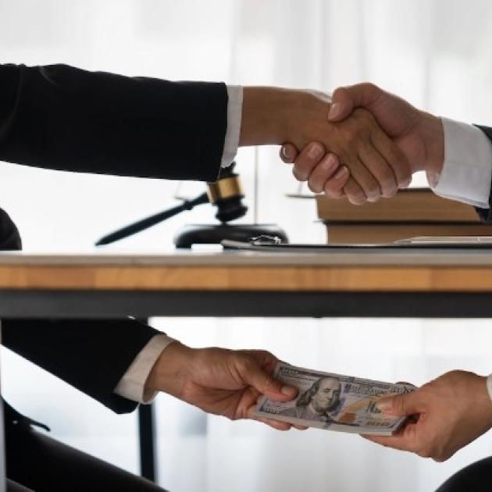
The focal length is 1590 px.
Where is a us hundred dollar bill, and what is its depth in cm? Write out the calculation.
Location: (333, 401)
Edges: (264, 397), (404, 417)
Size in the image = sqrt((404 - 264)^2 + (417 - 397)^2) = 141 px
Physical size: about 13.7 cm
Distance = focal length * physical size / size in the image = 1590 * 13.7 / 141 = 154.5 cm
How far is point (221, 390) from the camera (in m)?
1.655
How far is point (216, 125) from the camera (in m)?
1.662
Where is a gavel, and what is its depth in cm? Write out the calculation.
Location: (214, 195)
Edges: (95, 244), (242, 189)
Size in the image = sqrt((242 - 95)^2 + (244 - 189)^2) = 157 px
Physical size: about 23.2 cm
Distance = focal length * physical size / size in the image = 1590 * 23.2 / 157 = 235.0 cm
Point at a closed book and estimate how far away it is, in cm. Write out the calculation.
Location: (397, 208)
Edges: (318, 208), (474, 208)
Size in the image = 474 - 318 = 156 px
Physical size: about 21.1 cm
Distance = focal length * physical size / size in the image = 1590 * 21.1 / 156 = 215.1 cm
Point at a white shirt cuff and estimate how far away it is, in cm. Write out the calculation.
Location: (233, 124)
Edges: (228, 166), (237, 85)
Size in the image = sqrt((237 - 228)^2 + (166 - 85)^2) = 81 px
Physical size: about 8.8 cm
Distance = focal length * physical size / size in the image = 1590 * 8.8 / 81 = 172.7 cm
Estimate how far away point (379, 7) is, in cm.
284.7
